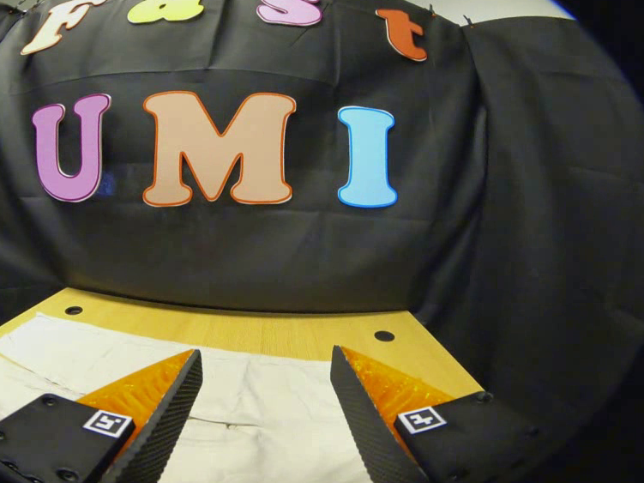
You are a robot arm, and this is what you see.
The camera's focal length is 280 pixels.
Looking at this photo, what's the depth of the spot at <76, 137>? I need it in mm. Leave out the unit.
377
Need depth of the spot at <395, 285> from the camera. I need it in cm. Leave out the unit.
71.2
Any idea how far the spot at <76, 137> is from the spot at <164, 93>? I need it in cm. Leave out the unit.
23.7
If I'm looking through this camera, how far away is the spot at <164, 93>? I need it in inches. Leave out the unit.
16.1
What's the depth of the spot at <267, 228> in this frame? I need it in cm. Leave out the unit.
56.9
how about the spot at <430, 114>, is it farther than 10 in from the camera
yes
